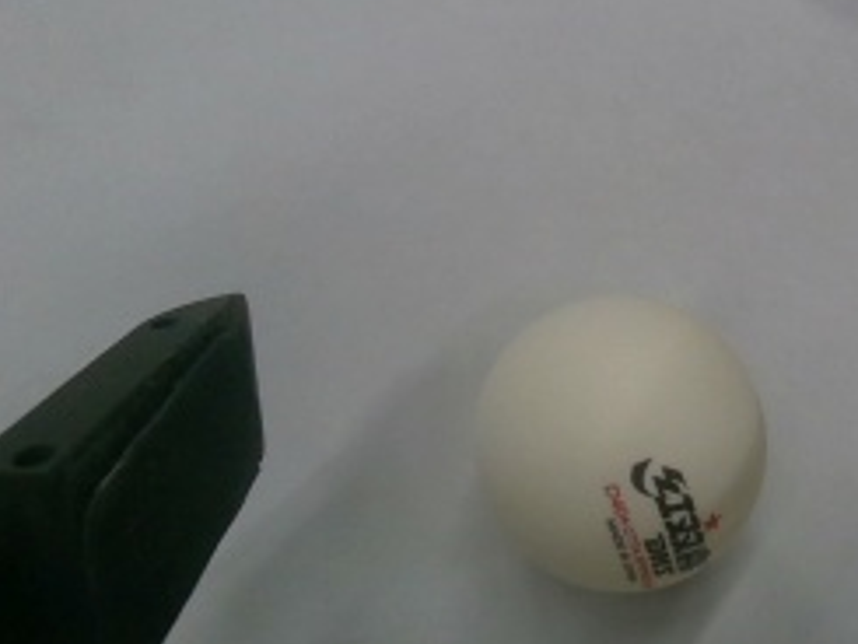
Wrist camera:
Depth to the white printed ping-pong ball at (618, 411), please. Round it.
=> 9 cm.
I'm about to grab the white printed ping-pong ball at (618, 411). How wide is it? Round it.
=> 4 cm.
